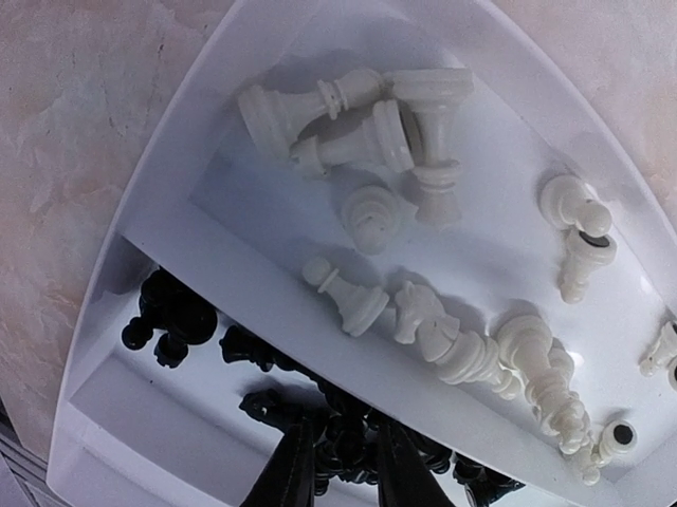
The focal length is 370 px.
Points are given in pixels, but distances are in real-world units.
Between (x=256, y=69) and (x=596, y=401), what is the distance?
0.170 m

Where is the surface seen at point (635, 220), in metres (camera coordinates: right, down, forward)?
(0.082, -0.009, 0.081)

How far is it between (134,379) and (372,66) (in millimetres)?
141

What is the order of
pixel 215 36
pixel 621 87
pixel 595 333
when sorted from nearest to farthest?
pixel 215 36 < pixel 621 87 < pixel 595 333

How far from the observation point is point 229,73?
0.069m

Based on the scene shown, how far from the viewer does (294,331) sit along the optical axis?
0.295 ft

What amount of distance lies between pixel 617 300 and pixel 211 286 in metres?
0.128

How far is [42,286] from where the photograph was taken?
12.4 centimetres

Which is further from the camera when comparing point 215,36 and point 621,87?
point 621,87

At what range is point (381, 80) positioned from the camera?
0.081m

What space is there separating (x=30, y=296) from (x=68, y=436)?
7.8cm

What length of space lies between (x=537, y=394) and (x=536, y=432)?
6.1 cm

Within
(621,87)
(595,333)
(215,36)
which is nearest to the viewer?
(215,36)

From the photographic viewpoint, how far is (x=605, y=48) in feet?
0.256

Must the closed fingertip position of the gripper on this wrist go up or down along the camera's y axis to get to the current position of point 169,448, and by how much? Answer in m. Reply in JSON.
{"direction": "down", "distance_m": 0.023}

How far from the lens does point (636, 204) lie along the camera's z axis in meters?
0.070

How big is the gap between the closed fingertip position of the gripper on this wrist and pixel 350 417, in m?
0.018

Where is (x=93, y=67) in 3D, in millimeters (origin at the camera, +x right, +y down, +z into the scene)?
(-78, -60, 91)

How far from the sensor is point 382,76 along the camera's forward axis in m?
0.082

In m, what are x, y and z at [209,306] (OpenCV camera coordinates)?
(-0.040, 0.016, 0.111)

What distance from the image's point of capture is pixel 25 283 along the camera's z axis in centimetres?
12.4

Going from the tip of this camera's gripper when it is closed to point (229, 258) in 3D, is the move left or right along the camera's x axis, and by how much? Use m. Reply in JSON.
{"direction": "left", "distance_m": 0.030}

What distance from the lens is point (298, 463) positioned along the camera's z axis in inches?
2.95

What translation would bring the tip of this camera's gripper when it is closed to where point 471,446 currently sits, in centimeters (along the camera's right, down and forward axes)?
(3.8, 0.7, 0.3)

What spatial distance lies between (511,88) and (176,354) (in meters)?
0.128

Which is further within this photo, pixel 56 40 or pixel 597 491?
pixel 597 491

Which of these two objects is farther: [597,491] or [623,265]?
[597,491]
